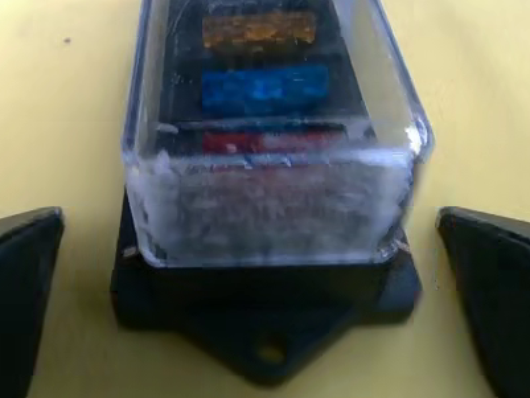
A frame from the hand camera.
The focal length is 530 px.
- depth of the small fuses
Answer in m. Reply in plain English.
- The small fuses sits about 0.083 metres away.
- Report the longest visible dimension of the small fuses. Answer in m. Reply in plain English.
- Roughly 0.019 metres at its longest.
